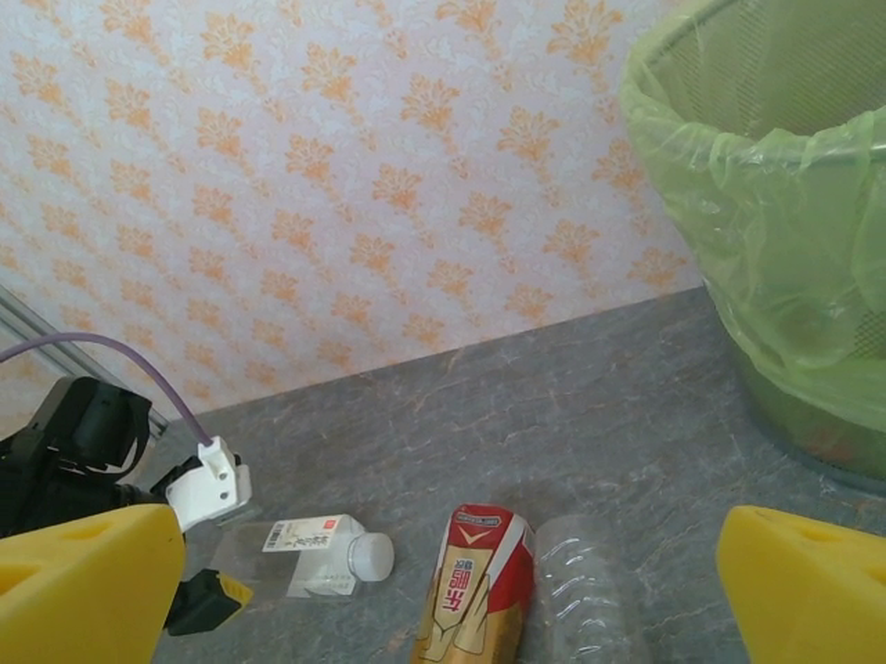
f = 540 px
Measured horizontally, which side edge of the photo is a shorter distance from the bottle seen at (x=591, y=625): right or left? Answer: right
Poking the bottle seen at (x=591, y=625) so it drifts toward the cap seen at (x=370, y=554): right or left side, as the camera sees it? Answer: right
